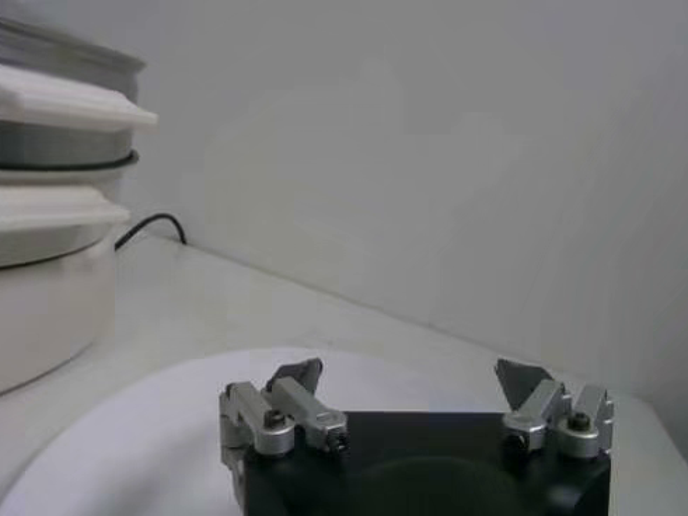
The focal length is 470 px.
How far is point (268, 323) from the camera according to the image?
489 millimetres

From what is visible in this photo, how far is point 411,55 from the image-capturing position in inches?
20.50

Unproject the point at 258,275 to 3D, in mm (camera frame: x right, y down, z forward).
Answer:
(-109, 23, 616)

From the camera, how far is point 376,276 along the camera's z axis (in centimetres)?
58.7

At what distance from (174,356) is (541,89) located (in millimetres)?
445

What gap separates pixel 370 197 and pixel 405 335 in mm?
173

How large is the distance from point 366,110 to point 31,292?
386 millimetres

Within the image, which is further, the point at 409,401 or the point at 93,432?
the point at 409,401

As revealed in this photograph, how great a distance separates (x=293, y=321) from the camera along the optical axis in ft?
1.661

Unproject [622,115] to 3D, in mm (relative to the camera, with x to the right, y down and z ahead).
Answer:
(291, -149, 458)

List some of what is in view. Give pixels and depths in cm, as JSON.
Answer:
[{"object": "plate", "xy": [131, 421], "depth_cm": 27.5}]

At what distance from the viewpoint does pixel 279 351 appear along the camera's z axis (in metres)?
0.380

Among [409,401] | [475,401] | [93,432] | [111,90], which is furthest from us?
[475,401]

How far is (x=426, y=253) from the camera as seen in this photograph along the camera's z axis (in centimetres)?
56.0

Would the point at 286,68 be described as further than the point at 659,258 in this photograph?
Yes

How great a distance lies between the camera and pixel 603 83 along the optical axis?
45.8cm

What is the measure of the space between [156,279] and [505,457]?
0.472 metres

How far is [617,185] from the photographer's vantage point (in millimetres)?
473
